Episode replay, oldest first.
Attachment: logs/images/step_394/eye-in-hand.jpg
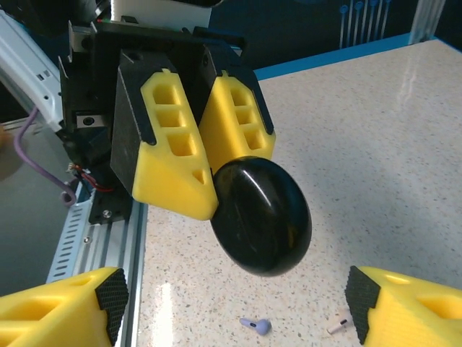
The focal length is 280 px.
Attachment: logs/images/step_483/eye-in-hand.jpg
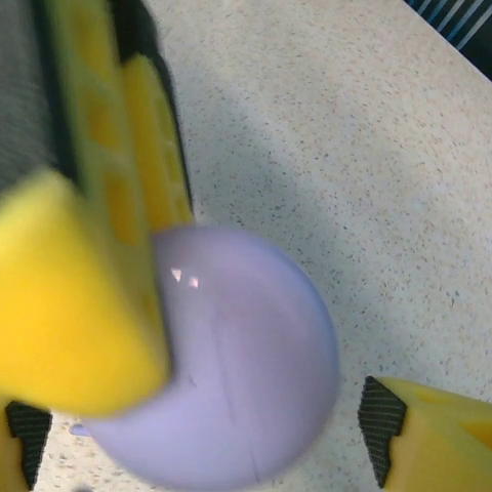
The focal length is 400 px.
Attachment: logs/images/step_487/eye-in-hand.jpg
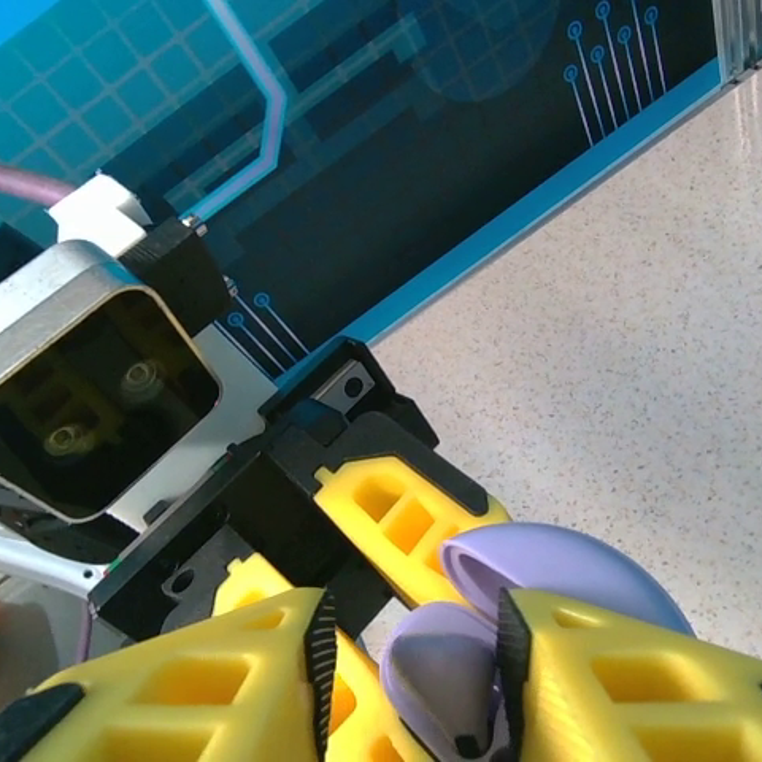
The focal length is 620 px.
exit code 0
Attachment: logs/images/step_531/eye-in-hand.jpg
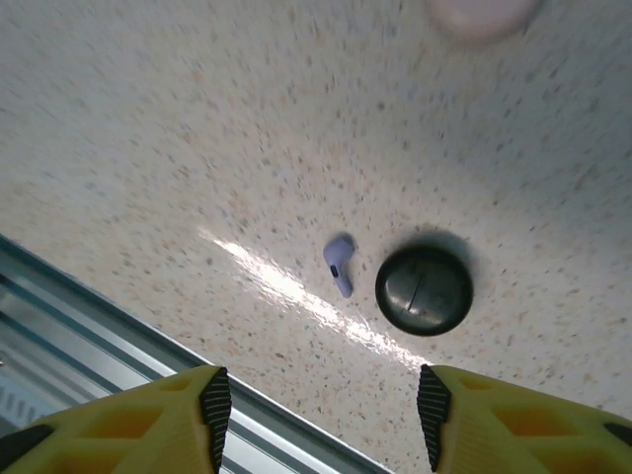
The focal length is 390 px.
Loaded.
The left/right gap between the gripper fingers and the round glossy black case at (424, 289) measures 0.051 m to the right.
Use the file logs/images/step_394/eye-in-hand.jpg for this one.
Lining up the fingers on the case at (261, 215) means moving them 0.009 m to the right and 0.016 m up.
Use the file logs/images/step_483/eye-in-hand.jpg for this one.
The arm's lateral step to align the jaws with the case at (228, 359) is 0.003 m to the right.
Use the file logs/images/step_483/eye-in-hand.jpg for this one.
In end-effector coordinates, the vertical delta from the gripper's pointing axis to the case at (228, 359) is 0.029 m up.
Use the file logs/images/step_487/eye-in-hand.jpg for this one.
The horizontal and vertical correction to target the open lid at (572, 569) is 0.023 m to the right and 0.008 m up.
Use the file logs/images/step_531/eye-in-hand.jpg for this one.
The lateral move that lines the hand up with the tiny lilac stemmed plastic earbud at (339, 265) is 0.010 m to the right.
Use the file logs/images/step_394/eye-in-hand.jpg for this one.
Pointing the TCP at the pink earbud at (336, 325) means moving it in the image down.
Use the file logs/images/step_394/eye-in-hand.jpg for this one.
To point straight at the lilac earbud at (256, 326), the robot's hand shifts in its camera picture down.
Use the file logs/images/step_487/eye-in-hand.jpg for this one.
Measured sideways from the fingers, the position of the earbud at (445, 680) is 0.005 m to the right.
